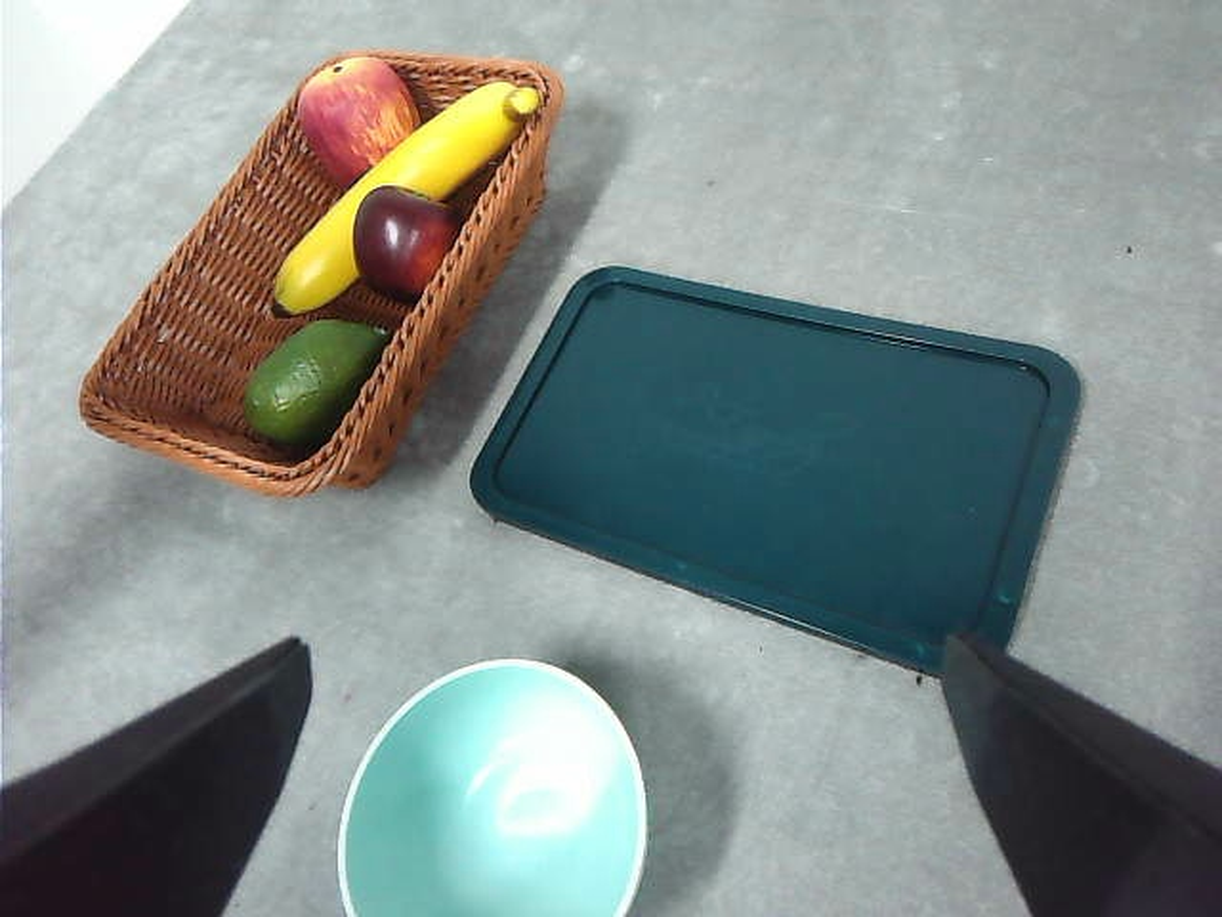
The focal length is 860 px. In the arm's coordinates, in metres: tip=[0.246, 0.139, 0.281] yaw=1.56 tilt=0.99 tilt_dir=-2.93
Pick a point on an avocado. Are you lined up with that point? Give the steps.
Avocado: pixel (310, 379)
Going straight down, the gripper lands at: (832, 892)
Offset right in the image ~ -0.227 m
Offset up in the image ~ 0.232 m
Image right, in the arm's axes = (cos(yaw), sin(yaw)) = (cos(1.56), sin(1.56)) = (0.011, 1.000)
Image up, in the arm's axes = (-sin(yaw), cos(yaw)) = (-1.000, 0.011)
Move = offset right * image right + offset up * image up = -0.227 * (0.011, 1.000) + 0.232 * (-1.000, 0.011) = (-0.234, -0.224) m
New position = tip + move = (0.246, 0.139) + (-0.234, -0.224) = (0.012, -0.085) m
Distance to move = sqrt((-0.234)**2 + (-0.224)**2) = 0.324 m
Lined up (within 0.02 m)? 0.324 >= 0.02, so no
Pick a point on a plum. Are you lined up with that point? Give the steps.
Plum: pixel (403, 237)
Going straight down, the gripper lands at: (832, 892)
Offset right in the image ~ -0.179 m
Offset up in the image ~ 0.309 m
Image right, in the arm's axes = (cos(yaw), sin(yaw)) = (cos(1.56), sin(1.56)) = (0.011, 1.000)
Image up, in the arm's axes = (-sin(yaw), cos(yaw)) = (-1.000, 0.011)
Move = offset right * image right + offset up * image up = -0.179 * (0.011, 1.000) + 0.309 * (-1.000, 0.011) = (-0.311, -0.176) m
New position = tip + move = (0.246, 0.139) + (-0.311, -0.176) = (-0.065, -0.037) m
Distance to move = sqrt((-0.311)**2 + (-0.176)**2) = 0.357 m
Lined up (within 0.02 m)? 0.357 >= 0.02, so no
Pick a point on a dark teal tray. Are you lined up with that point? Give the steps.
Dark teal tray: pixel (774, 461)
Going straight down, the gripper lands at: (832, 892)
Offset right in the image ~ -0.003 m
Offset up in the image ~ 0.184 m
Image right, in the arm's axes = (cos(yaw), sin(yaw)) = (cos(1.56), sin(1.56)) = (0.011, 1.000)
Image up, in the arm's axes = (-sin(yaw), cos(yaw)) = (-1.000, 0.011)
Move = offset right * image right + offset up * image up = -0.003 * (0.011, 1.000) + 0.184 * (-1.000, 0.011) = (-0.184, -0.001) m
New position = tip + move = (0.246, 0.139) + (-0.184, -0.001) = (0.062, 0.138) m
Distance to move = sqrt((-0.184)**2 + (-0.001)**2) = 0.184 m
Lined up (within 0.02 m)? 0.184 >= 0.02, so no
